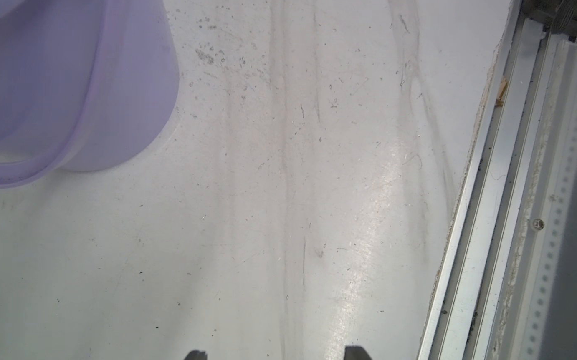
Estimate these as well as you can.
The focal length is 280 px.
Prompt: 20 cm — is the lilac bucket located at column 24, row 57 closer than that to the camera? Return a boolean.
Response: true

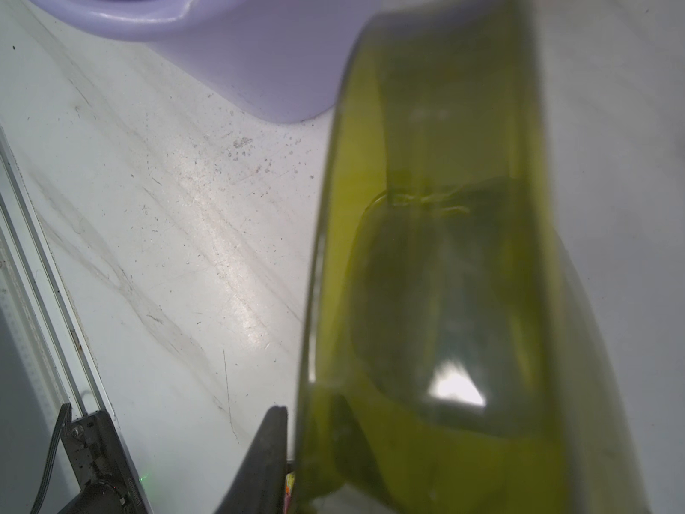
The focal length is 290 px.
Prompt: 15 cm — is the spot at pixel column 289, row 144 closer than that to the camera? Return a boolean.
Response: false

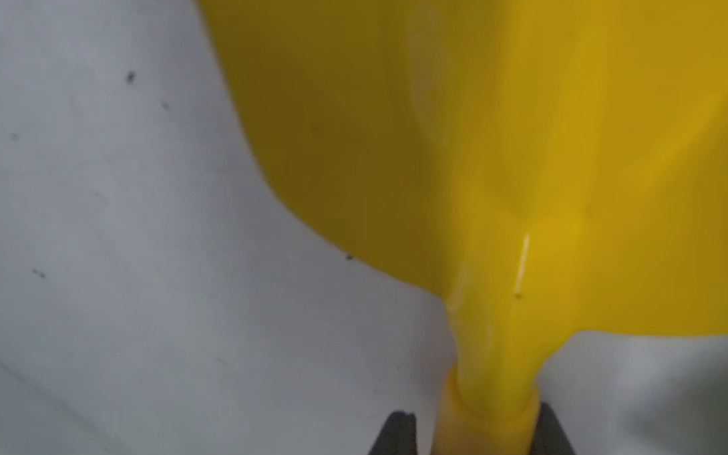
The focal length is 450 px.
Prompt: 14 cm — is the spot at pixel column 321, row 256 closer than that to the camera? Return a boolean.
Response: true

